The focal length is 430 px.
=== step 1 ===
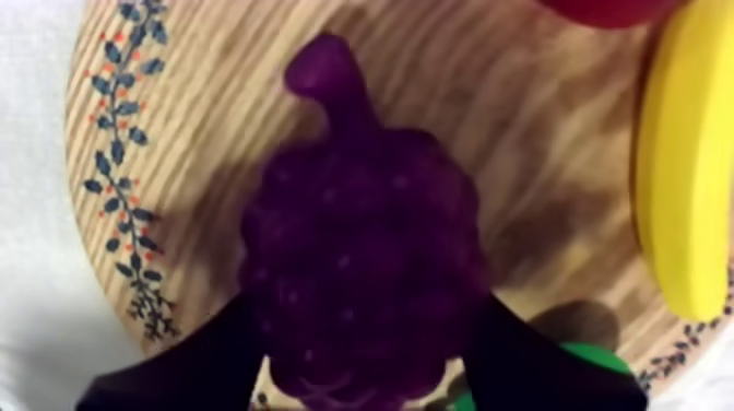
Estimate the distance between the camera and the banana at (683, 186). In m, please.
0.103 meters
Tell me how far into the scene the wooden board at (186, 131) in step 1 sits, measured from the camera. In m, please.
0.118 meters
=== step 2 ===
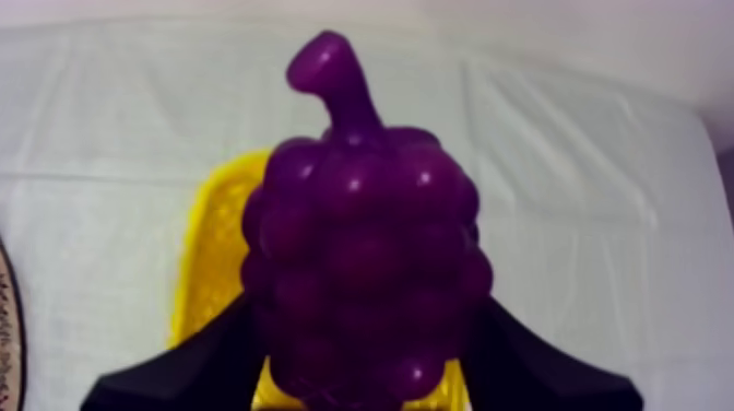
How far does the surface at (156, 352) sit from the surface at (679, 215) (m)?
0.603 meters
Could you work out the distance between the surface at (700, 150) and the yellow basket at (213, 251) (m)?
0.649 meters
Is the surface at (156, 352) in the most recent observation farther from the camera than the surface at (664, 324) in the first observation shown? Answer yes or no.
yes
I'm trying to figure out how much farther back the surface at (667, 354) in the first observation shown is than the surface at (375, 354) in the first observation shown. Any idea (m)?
0.070 meters
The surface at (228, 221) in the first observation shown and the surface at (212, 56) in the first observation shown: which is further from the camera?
the surface at (228, 221) in the first observation shown
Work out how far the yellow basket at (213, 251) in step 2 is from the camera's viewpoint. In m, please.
0.240 meters
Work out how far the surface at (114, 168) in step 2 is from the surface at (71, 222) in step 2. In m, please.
0.065 meters
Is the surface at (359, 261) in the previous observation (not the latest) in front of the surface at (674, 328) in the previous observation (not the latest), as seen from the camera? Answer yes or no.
yes
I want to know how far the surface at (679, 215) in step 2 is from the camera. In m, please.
0.452 meters
